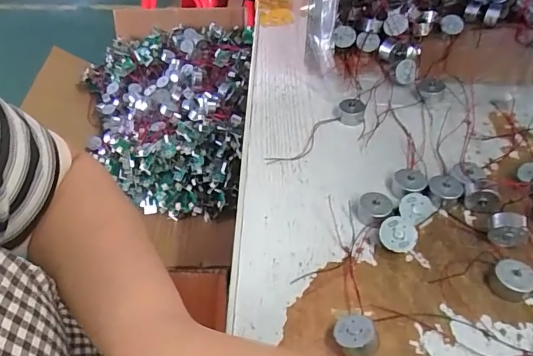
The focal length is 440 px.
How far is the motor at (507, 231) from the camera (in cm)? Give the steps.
Opposite edges: (487, 232), (528, 232)
Actual size ≈ 2.8 cm
Apparent size = 528 − 487 = 41 px
Distance = focal length × actual size / apparent size = 440 × 2.8 / 41 = 30.0 cm
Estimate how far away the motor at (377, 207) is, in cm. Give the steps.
Opposite edges: (356, 208), (394, 208)
Actual size ≈ 2.8 cm
Apparent size = 394 − 356 = 38 px
Distance = focal length × actual size / apparent size = 440 × 2.8 / 38 = 32.4 cm
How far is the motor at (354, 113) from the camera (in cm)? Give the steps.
Opposite edges: (338, 107), (366, 107)
Actual size ≈ 2.6 cm
Apparent size = 366 − 338 = 28 px
Distance = focal length × actual size / apparent size = 440 × 2.6 / 28 = 40.9 cm
